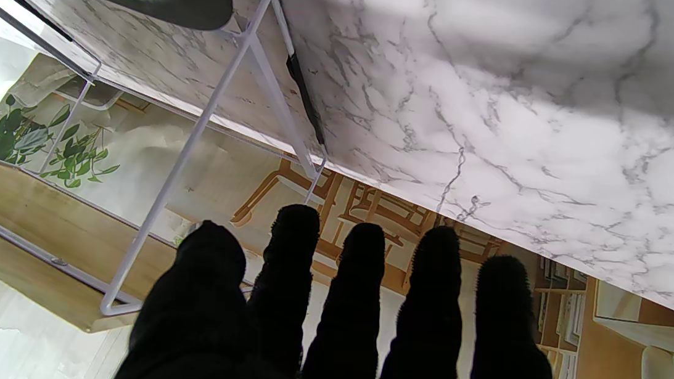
What's the z-distance of the point at (380,183) from the camera? Measure in inches.
Answer: Approximately 16.9 in.
What's the z-distance of the point at (657,100) from the camera? Measure in inches.
Answer: Approximately 5.4 in.
What's the z-distance of the point at (170,114) from the camera? Measure in inches.
Answer: Approximately 30.8 in.
What's the z-distance of the point at (475,53) from the camera? Measure in inches.
Answer: Approximately 6.2 in.
What's the z-distance of the point at (69,377) from the camera? Measure in inches.
Answer: Approximately 22.8 in.
What's the z-distance of the point at (371,169) from the camera? Measure in inches.
Answer: Approximately 15.3 in.
Find the depth of the point at (464,44). Measure in inches.
Answer: Its depth is about 6.1 in.
